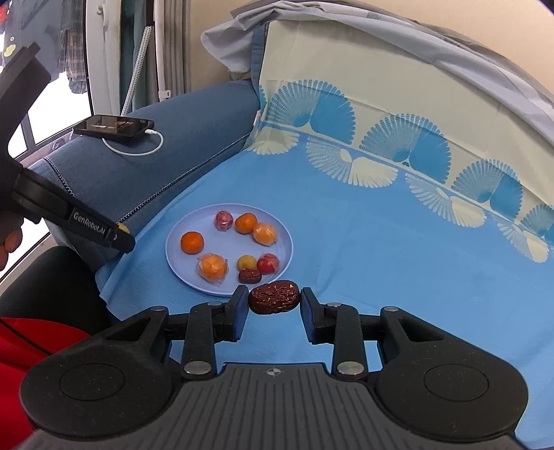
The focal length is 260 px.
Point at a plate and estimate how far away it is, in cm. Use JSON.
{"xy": [229, 244], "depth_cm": 42.1}
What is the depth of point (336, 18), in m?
0.503
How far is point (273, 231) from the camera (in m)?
0.421
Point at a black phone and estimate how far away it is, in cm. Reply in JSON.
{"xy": [108, 127], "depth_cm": 36.4}
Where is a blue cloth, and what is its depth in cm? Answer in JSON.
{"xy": [370, 249], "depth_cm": 44.8}
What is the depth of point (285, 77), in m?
0.665
